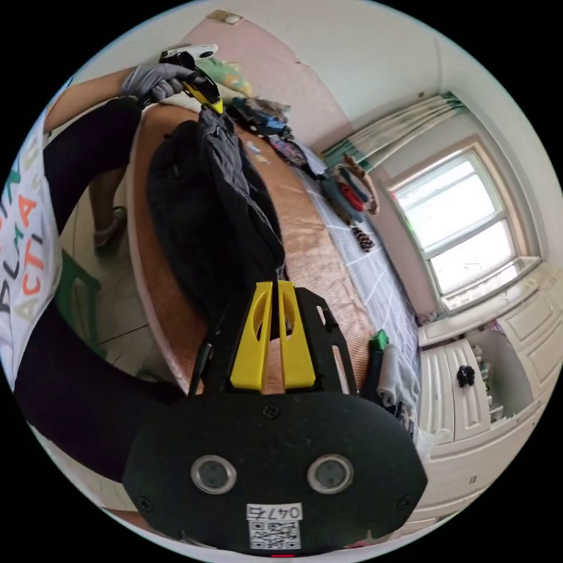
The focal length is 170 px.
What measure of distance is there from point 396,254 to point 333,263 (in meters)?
2.21

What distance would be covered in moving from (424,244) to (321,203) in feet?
7.95

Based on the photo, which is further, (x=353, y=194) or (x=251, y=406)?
(x=353, y=194)

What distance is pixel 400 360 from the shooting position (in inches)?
25.86

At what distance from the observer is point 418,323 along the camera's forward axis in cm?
232.3

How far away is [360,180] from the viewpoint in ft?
3.31

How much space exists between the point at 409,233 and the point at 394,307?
1.43 meters

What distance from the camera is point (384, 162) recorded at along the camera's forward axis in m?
1.92

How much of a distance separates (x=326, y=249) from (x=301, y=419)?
0.85m

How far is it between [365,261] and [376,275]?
0.25 metres

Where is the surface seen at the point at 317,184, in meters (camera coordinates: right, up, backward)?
(0.272, 0.846, -1.201)

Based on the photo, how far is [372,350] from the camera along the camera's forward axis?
77.0 cm

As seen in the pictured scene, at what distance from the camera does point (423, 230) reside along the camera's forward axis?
6.956 feet

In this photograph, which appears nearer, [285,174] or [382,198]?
[285,174]

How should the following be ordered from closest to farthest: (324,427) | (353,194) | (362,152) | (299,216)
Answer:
(324,427) → (299,216) → (353,194) → (362,152)

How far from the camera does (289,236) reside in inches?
24.92

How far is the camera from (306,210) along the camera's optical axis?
84.1 centimetres

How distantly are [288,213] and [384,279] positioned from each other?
143.2 cm

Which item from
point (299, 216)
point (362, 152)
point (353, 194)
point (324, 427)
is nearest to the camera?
point (324, 427)

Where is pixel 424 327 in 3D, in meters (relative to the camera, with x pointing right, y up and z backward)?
(2.397, -0.697, -2.180)

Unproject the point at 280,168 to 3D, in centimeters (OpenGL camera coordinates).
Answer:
(-2.5, 71.6, -84.8)

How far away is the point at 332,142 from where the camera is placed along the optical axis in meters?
1.97

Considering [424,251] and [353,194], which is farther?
[424,251]
